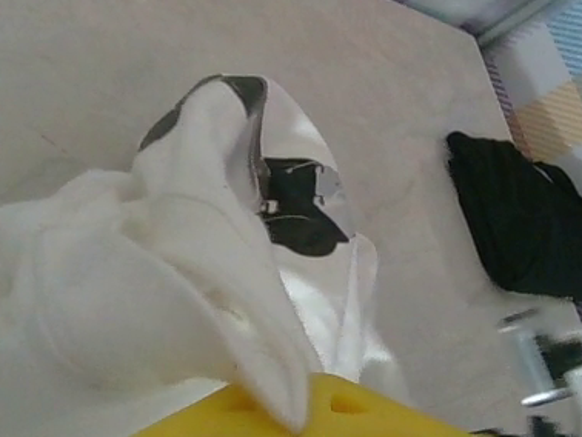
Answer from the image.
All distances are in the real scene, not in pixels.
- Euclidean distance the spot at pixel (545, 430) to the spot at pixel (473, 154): 13.9 inches.
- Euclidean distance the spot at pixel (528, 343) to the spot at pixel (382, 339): 7.7 inches.
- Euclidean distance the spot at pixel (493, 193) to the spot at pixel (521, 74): 12.1 inches.
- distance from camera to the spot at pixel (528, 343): 11.2 inches.
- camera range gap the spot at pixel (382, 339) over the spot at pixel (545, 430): 5.8 inches.
